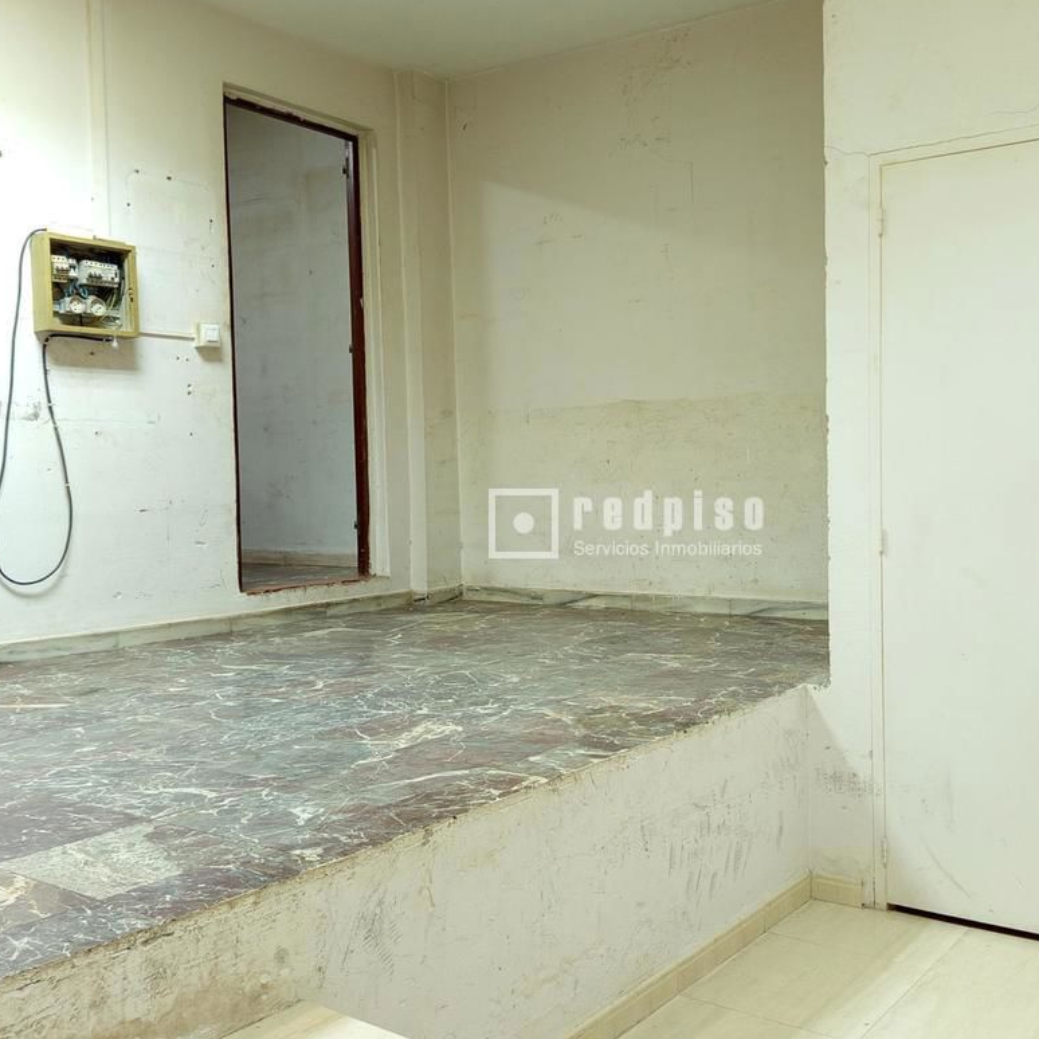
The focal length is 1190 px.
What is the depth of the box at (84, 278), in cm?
428.6
